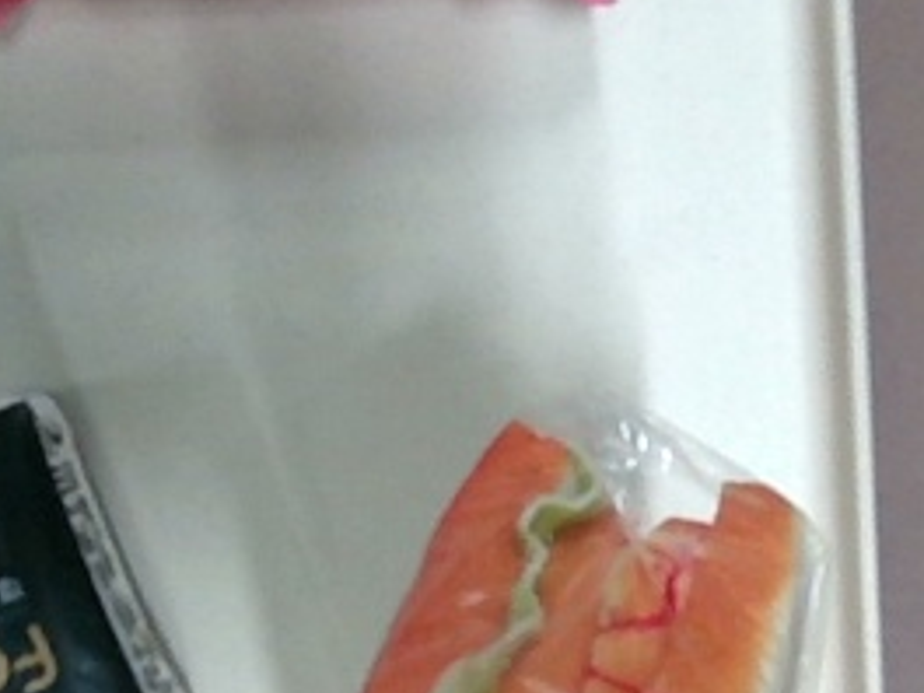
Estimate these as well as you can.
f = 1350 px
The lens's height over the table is 0.262 metres.
